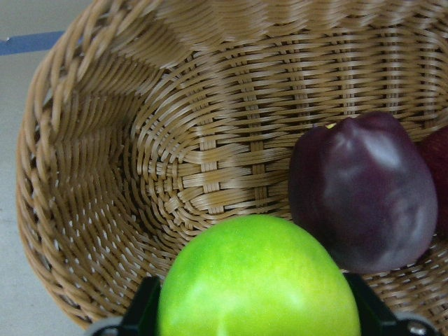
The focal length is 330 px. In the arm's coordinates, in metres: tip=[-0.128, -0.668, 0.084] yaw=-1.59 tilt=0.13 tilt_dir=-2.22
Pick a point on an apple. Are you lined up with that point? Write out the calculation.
Apple: pixel (254, 276)
Going straight down, the gripper lands at: (249, 285)
Offset right in the image ≈ -0.003 m
Offset up in the image ≈ 0.023 m
Image right, in the arm's axes = (cos(yaw), sin(yaw)) = (cos(-1.59), sin(-1.59)) = (-0.019, -1.000)
Image up, in the arm's axes = (-sin(yaw), cos(yaw)) = (1.000, -0.019)
Move = offset right · image right + offset up · image up = -0.003 · (-0.019, -1.000) + 0.023 · (1.000, -0.019) = (0.023, 0.003) m
Target = tip + move = (-0.128, -0.668) + (0.023, 0.003) = (-0.105, -0.665) m
Distance to move = √(0.023² + 0.003²) = 0.023 m
Lined up (within 0.02 m)? 0.023 ≥ 0.02, so no
